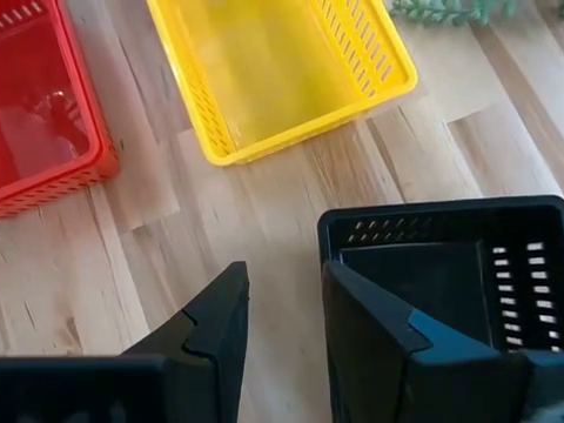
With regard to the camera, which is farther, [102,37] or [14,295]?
[102,37]

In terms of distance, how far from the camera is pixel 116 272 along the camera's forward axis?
0.785 feet

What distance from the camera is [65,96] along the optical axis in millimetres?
257

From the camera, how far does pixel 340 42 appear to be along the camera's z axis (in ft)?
0.834

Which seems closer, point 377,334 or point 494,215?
point 377,334

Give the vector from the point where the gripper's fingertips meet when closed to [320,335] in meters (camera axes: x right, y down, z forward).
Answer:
(0.021, 0.056, 0.123)

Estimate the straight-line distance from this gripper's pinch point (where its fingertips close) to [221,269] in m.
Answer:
0.138

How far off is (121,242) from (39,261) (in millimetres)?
57

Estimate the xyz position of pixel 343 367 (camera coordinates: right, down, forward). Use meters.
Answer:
(0.014, 0.036, 0.089)

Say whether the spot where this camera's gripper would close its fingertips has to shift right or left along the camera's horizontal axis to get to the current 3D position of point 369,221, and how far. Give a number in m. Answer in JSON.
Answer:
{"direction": "right", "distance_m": 0.041}

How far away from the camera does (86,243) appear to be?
0.243 meters

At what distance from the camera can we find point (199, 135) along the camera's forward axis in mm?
193

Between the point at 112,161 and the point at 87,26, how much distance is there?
12.1 cm

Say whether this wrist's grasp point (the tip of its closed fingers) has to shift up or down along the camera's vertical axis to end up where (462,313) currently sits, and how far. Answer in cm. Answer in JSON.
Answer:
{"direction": "down", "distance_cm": 4.1}

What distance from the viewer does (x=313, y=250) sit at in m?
0.242

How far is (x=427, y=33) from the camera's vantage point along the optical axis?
0.267 meters

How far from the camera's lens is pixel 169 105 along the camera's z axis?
0.259 meters

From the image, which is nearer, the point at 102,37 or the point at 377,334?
the point at 377,334

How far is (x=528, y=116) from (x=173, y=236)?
24.0 centimetres

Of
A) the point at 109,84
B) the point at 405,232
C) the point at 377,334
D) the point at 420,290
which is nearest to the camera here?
the point at 377,334

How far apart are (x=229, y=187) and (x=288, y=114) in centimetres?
6.2

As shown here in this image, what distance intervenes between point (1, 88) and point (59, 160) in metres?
0.073

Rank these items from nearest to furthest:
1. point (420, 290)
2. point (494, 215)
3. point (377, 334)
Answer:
point (377, 334), point (494, 215), point (420, 290)

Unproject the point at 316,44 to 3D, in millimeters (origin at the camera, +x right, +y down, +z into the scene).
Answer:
(23, -115, 264)

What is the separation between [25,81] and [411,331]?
0.303 m

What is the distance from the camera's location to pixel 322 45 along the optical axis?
0.264m

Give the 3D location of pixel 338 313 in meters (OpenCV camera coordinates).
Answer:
(0.013, 0.024, 0.091)
